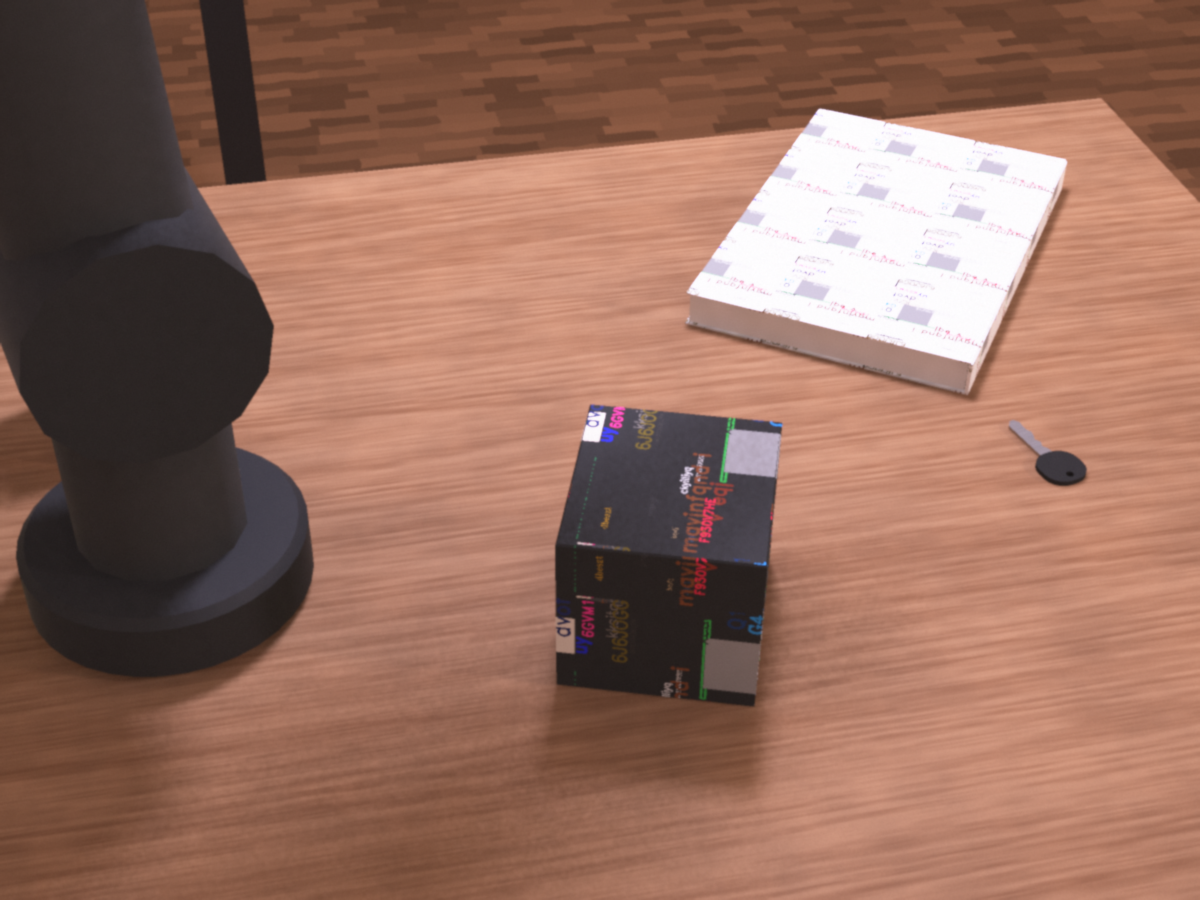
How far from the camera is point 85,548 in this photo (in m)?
0.750

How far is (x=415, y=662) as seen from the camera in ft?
2.483

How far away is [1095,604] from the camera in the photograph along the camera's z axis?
78.9cm

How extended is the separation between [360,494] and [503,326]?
157mm

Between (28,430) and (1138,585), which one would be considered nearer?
(1138,585)

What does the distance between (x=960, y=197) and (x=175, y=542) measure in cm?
52.7

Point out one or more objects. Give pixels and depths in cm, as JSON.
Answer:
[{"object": "book", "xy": [882, 249], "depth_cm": 98.4}]

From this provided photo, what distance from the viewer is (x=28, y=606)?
764mm

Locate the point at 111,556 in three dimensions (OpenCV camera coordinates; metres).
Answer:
(-0.208, 0.045, 0.740)

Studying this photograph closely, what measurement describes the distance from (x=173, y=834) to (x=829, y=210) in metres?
0.537

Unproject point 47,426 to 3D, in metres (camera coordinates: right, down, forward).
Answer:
(-0.209, -0.009, 0.655)

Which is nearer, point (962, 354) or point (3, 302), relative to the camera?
point (3, 302)

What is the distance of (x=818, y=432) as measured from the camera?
0.886 meters

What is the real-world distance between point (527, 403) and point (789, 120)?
2.120 meters

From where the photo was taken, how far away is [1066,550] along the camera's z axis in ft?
2.682

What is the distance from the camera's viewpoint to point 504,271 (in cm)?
100.1

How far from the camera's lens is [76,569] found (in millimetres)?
750
